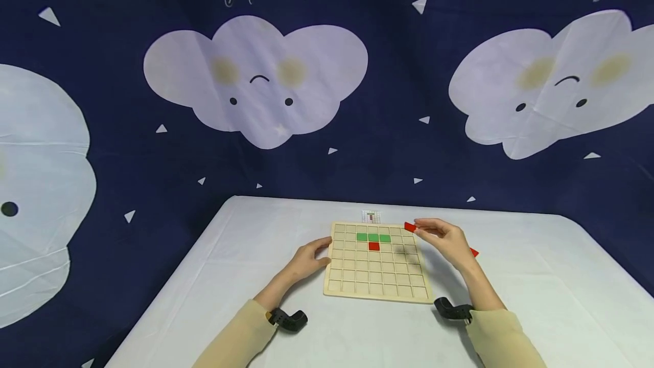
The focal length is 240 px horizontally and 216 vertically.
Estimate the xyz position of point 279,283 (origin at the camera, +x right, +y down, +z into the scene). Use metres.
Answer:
(-0.087, 0.209, 0.461)

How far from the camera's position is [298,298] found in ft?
1.60

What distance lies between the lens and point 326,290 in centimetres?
50.1

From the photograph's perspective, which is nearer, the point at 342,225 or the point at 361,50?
the point at 361,50

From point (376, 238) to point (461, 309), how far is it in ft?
0.79

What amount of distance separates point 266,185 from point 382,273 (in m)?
0.43

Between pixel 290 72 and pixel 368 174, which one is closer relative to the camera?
pixel 290 72

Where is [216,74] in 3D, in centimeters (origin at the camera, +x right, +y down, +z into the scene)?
(-23.2, -25.8, 51.0)

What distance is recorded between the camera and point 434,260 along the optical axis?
0.55 meters

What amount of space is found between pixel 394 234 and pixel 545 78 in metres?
0.47

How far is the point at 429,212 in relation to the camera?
72.2cm

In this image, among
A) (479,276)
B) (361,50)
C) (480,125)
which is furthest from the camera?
(480,125)

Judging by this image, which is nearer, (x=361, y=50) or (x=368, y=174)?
(x=361, y=50)

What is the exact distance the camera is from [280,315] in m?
0.43

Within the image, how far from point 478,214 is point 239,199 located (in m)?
0.72

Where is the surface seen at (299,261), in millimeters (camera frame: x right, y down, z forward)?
(-53, 176, 496)

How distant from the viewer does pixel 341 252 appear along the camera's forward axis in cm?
57.7

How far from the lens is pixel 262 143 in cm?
62.4

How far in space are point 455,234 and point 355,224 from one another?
25.8 cm

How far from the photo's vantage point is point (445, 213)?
71.6 cm

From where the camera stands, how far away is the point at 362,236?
0.62 meters

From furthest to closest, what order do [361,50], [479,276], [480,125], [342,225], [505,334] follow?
[342,225]
[480,125]
[361,50]
[479,276]
[505,334]

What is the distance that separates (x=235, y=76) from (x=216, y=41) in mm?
73
